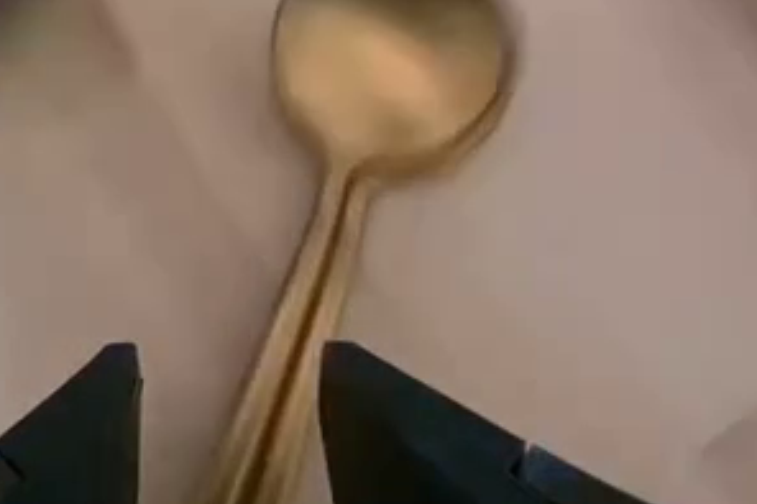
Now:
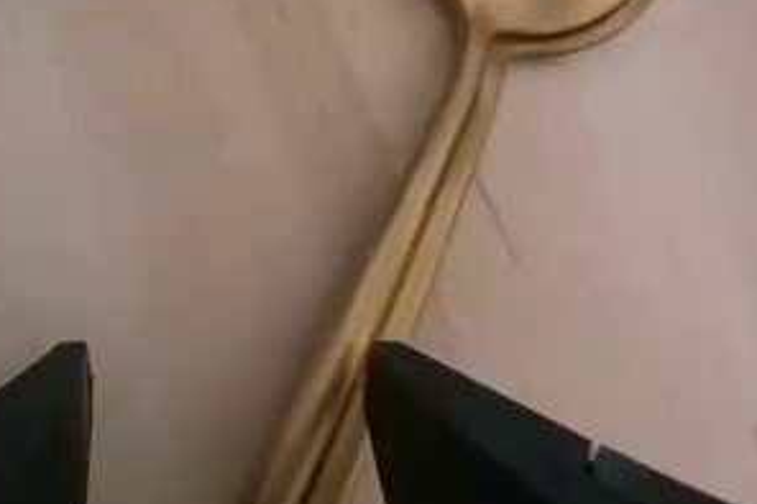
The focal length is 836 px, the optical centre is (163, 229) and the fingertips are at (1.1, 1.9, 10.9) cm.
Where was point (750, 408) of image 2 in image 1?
[691, 431]
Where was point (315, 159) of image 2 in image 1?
[200, 289]
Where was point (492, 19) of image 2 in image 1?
[351, 151]
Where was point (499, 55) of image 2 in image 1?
[363, 180]
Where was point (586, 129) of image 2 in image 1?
[457, 231]
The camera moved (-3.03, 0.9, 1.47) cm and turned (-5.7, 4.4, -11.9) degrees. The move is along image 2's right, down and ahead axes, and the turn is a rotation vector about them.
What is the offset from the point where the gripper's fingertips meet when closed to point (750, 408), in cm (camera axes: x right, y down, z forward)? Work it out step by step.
In image 1: (691, 431)
Lens distortion: small
With the camera's turn undone = (691, 431) rotated by (5.7, -4.4, 11.9) degrees = (554, 430)
Disparity in x = 554 − 750 = -196 px
Pixels from centre = 554 − 163 = 391 px
Depth = (focal length × move right − pixels from centre × move ahead) / disparity = (836 × (-3.03) − 391 × 1.47) / (-196) = (-2533.08 − 574.77) / (-196) = -3107.85 / (-196) = 15.9 cm
Right of the camera ≈ 11.4 cm
Down from the camera ≈ 3.4 cm
From the fingertips = (right, down, depth) − fingertips = (11.4, 3.4, 15.9) − (1.1, 1.9, 10.9) = (10.3, 1.5, 5.0) cm
Would the fingertips close on that exact spot? no
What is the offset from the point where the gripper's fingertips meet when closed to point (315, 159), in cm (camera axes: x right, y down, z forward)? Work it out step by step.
In image 1: (200, 289)
Lens distortion: small
With the camera's turn undone = (200, 289) rotated by (5.7, -4.4, 11.9) degrees = (132, 206)
Disparity in x = 132 − 315 = -183 px
Pixels from centre = 132 − 163 = -31 px
Depth = (focal length × move right − pixels from centre × move ahead) / disparity = (836 × (-3.03) − (-31) × 1.47) / (-183) = (-2533.08 − (-45.57)) / (-183) = -2487.51 / (-183) = 13.6 cm
Right of the camera = (x − centre x) × depth / focal length = (315 − 163) × 13.6 / 836 = 2.5 cm
Down from the camera = (y − centre y) × depth / focal length = (159 − 229) × 13.6 / 836 = -1.1 cm
From the fingertips = (right, down, depth) − fingertips = (2.5, -1.1, 13.6) − (1.1, 1.9, 10.9) = (1.4, -3.0, 2.7) cm
Would the fingertips close on that exact spot? no
